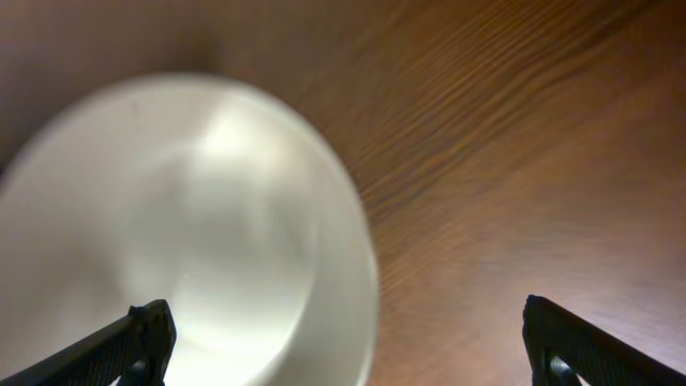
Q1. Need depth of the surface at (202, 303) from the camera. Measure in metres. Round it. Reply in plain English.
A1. The estimated depth of the surface at (202, 303) from the camera is 0.20 metres.

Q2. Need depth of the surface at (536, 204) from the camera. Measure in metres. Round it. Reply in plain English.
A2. The estimated depth of the surface at (536, 204) from the camera is 0.18 metres.

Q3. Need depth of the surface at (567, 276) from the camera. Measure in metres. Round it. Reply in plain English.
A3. The estimated depth of the surface at (567, 276) from the camera is 0.18 metres.

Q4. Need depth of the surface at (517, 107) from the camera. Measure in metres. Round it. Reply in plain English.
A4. The estimated depth of the surface at (517, 107) from the camera is 0.19 metres.

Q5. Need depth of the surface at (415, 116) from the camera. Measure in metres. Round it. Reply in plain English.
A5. The estimated depth of the surface at (415, 116) from the camera is 0.20 metres.

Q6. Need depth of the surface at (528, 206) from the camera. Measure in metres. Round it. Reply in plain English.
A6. The estimated depth of the surface at (528, 206) from the camera is 0.18 metres.

